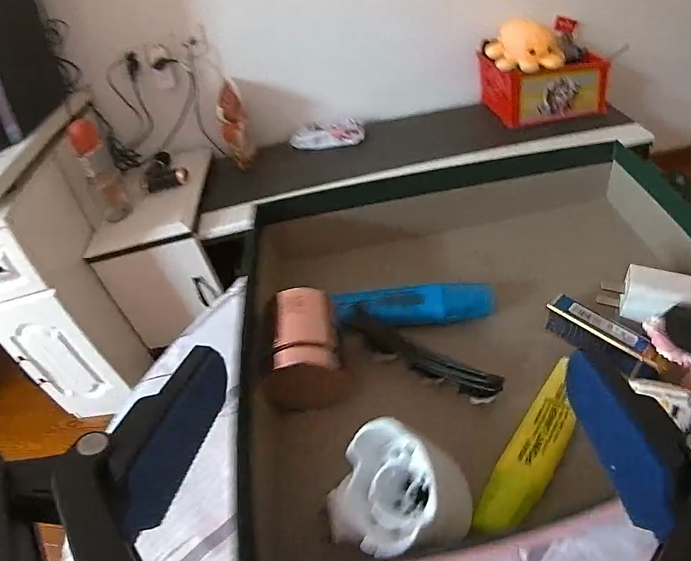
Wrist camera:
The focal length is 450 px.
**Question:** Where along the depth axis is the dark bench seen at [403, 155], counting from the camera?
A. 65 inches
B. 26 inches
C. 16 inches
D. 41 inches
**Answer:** D.

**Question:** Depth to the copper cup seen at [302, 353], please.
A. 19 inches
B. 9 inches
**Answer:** B.

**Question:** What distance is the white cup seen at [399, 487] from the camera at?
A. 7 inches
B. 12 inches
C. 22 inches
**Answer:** A.

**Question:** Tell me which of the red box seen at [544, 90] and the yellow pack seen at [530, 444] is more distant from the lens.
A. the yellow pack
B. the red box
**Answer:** B.

